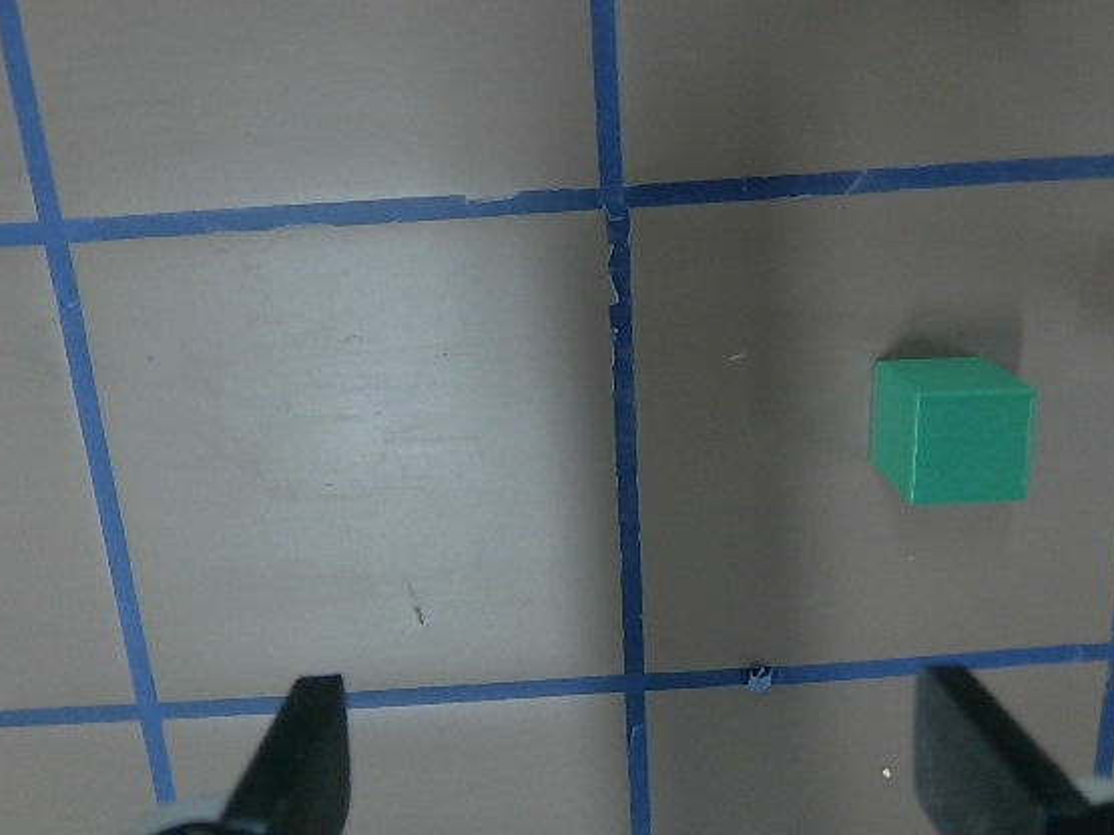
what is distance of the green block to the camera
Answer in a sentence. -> That's 0.372 m.
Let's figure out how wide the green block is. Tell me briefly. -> 0.065 m, roughly.
